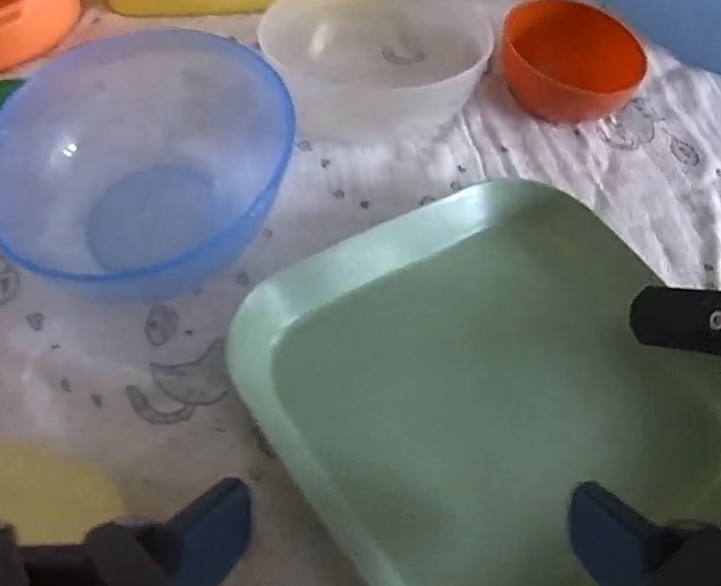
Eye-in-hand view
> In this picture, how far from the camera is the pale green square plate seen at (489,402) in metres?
Close to 0.194 metres.
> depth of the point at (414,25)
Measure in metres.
I'd say 0.283 metres.
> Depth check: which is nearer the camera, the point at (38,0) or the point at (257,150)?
The point at (257,150) sits closer.
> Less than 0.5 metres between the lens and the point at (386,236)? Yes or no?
yes
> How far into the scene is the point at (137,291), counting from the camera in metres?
The camera is 0.182 metres from the point at (137,291).
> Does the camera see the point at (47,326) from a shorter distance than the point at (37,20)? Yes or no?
yes
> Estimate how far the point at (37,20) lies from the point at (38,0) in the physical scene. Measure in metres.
approx 0.011 metres
